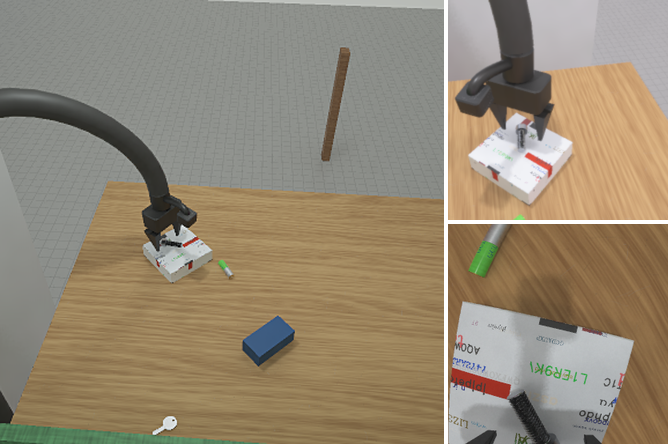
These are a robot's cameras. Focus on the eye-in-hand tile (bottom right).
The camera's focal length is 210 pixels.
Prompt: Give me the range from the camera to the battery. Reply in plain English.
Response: The depth of the battery is 13.5 centimetres.

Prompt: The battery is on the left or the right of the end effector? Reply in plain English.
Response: Relative to the end effector, the battery falls on the left.

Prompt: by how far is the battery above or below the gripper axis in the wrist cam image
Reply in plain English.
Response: To bring the jaws onto the battery vertically in the wrist view, the gripper should travel 12.7 centimetres up.

